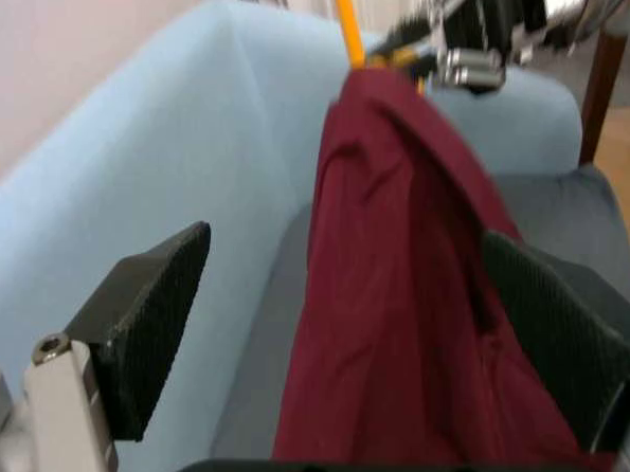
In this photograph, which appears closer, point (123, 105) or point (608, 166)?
point (123, 105)

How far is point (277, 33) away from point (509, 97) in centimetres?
41.9

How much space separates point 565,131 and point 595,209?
111mm

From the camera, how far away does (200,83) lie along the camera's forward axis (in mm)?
584

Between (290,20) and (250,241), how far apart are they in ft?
1.082

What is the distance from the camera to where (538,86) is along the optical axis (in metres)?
0.553

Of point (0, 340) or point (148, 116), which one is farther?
point (148, 116)

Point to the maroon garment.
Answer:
[403, 301]

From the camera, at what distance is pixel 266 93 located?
708mm

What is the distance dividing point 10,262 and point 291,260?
19.12 inches

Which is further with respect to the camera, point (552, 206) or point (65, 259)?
point (552, 206)

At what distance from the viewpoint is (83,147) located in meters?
0.423

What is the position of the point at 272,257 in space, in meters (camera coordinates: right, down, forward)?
(-0.094, 0.036, 0.761)

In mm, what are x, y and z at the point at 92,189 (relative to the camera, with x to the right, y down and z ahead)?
(-271, -42, 417)

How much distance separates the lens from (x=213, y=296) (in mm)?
590

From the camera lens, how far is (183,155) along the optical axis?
54.2cm

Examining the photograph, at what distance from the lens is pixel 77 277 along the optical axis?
1.287 feet

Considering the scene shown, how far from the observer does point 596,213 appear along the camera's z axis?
1.874ft
